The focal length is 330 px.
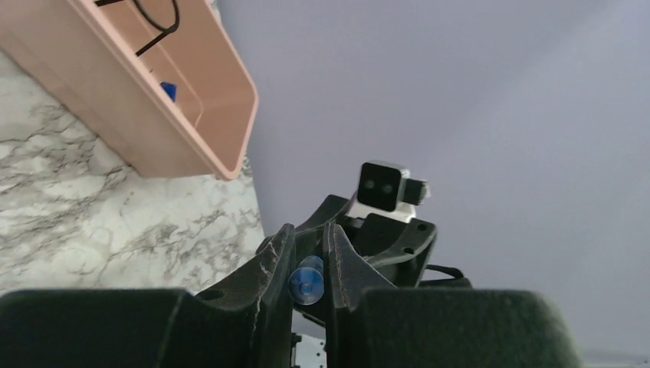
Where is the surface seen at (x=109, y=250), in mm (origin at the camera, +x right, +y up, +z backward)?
(-278, -79, -417)

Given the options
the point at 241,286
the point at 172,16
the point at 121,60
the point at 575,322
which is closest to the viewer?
the point at 241,286

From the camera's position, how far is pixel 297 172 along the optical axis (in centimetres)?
83.2

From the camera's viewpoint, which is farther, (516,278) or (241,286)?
(516,278)

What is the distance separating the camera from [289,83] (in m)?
0.812

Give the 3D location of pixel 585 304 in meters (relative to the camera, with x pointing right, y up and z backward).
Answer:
(0.562, -0.255, -0.717)

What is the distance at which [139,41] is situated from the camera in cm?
50.1

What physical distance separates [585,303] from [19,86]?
1029mm

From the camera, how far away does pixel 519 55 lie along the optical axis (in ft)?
2.228

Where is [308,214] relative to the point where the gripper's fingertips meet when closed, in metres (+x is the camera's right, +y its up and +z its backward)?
(-0.042, -0.047, -0.690)

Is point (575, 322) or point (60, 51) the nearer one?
point (60, 51)

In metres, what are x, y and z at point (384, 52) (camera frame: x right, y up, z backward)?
(0.127, 0.306, -0.748)

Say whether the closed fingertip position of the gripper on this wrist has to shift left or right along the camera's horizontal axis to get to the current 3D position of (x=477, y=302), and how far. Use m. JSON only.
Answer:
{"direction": "right", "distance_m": 0.023}

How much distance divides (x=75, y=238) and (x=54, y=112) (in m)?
0.147

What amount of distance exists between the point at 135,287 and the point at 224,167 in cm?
20.4

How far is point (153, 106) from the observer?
1.183 feet

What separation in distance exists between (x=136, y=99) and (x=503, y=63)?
685mm

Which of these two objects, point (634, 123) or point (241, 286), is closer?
point (241, 286)

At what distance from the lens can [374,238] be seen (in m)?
0.266

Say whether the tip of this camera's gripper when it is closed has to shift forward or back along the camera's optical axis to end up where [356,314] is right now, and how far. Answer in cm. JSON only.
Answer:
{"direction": "back", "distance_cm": 10.6}

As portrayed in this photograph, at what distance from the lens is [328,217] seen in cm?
26.8

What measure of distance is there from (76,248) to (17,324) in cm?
43.8

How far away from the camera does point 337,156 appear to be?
2.630 ft

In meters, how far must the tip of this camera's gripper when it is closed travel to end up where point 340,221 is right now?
0.126

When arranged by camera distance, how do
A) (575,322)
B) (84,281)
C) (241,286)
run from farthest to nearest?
(575,322), (84,281), (241,286)

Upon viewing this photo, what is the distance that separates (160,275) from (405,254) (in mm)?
409

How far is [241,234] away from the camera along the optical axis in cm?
73.0
